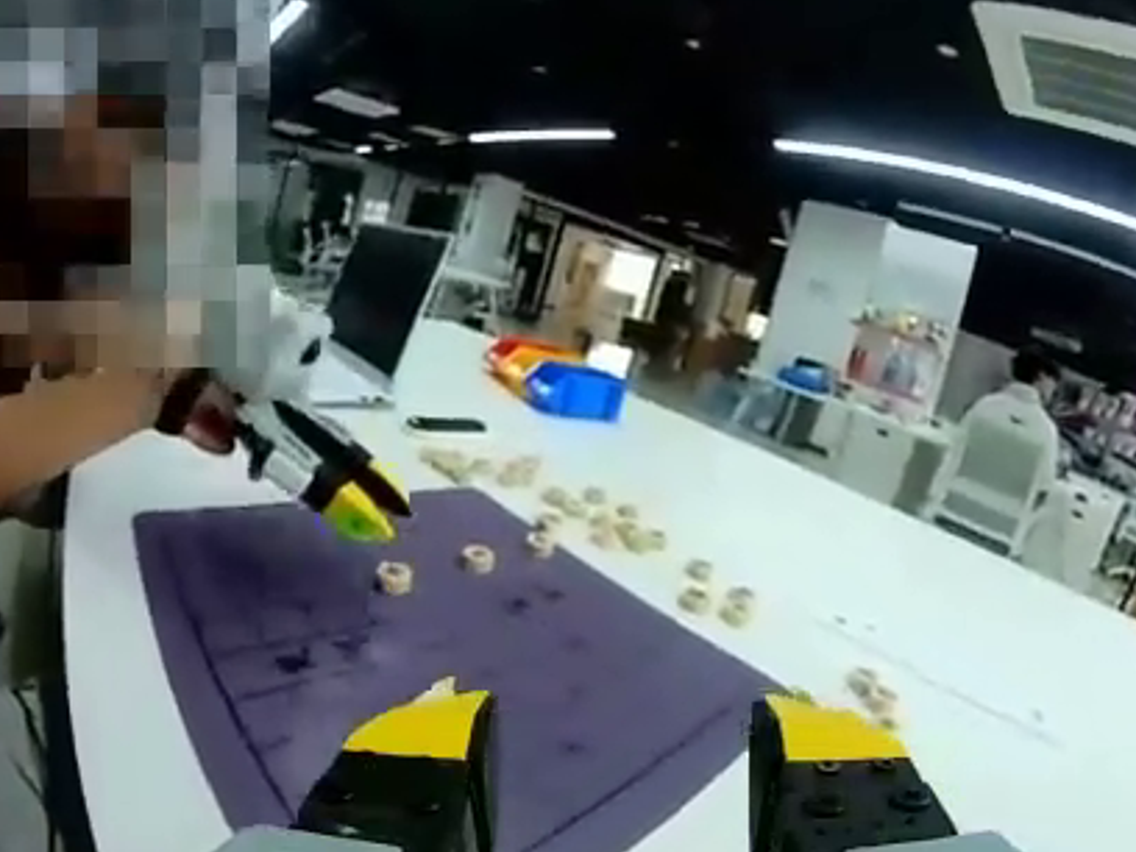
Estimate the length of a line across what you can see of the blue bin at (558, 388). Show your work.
True span: about 18.6 cm
Edges: (524, 385), (623, 396)
Span in the image = sqrt((623 - 524)^2 + (396 - 385)^2) = 100 px
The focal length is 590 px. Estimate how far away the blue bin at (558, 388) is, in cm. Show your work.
Distance = focal length * true span / span in the image = 590 * 18.6 / 100 = 109.7 cm
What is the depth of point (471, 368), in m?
1.228
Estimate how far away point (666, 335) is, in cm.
531.5
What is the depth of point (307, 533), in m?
0.421
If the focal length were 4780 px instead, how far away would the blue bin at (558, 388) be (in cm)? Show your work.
Distance = focal length * true span / span in the image = 4780 * 18.6 / 100 = 889.1 cm
